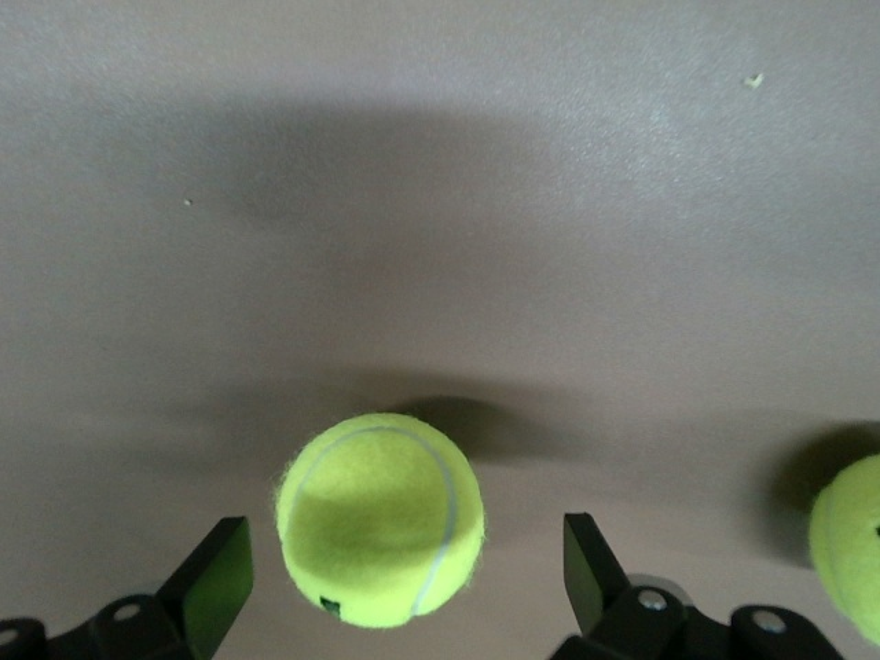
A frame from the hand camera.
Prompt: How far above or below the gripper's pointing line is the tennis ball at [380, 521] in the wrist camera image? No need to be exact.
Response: 8 mm up

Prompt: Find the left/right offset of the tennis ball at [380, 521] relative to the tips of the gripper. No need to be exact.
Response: 7 mm to the left

